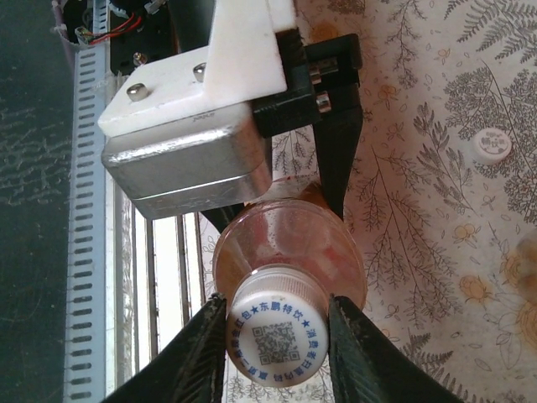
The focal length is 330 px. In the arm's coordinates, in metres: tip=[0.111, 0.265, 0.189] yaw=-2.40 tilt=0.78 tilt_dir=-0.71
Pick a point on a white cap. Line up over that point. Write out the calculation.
White cap: at (276, 332)
Where the gripper would land: (276, 314)
Gap right in the picture ~ 0.000 m
Gap up in the picture ~ -0.004 m
Picture right, in the arm's axes = (cos(yaw), sin(yaw)) = (cos(-2.40), sin(-2.40)) = (-0.737, -0.675)
Picture up, in the arm's axes = (-sin(yaw), cos(yaw)) = (0.675, -0.737)
Move = gap right * picture right + gap up * picture up = 0.000 * (-0.737, -0.675) + (-0.004) * (0.675, -0.737) = (-0.003, 0.003) m
New position = tip + move = (0.111, 0.265) + (-0.003, 0.003) = (0.108, 0.268) m
Distance to move = sqrt((-0.003)**2 + 0.003**2) = 0.004 m
Lined up to begin with (within 0.02 m)? 0.004 < 0.02, so yes
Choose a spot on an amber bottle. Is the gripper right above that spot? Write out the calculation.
Amber bottle: at (289, 247)
Where the gripper would land: (276, 314)
Gap right in the picture ~ 0.003 m
Gap up in the picture ~ 0.023 m
Picture right, in the arm's axes = (cos(yaw), sin(yaw)) = (cos(-2.40), sin(-2.40)) = (-0.737, -0.675)
Picture up, in the arm's axes = (-sin(yaw), cos(yaw)) = (0.675, -0.737)
Move = gap right * picture right + gap up * picture up = 0.003 * (-0.737, -0.675) + 0.023 * (0.675, -0.737) = (0.013, -0.019) m
New position = tip + move = (0.111, 0.265) + (0.013, -0.019) = (0.124, 0.246) m
Distance to move = sqrt(0.013**2 + (-0.019)**2) = 0.023 m
Lined up (within 0.02 m)? 0.023 >= 0.02, so no
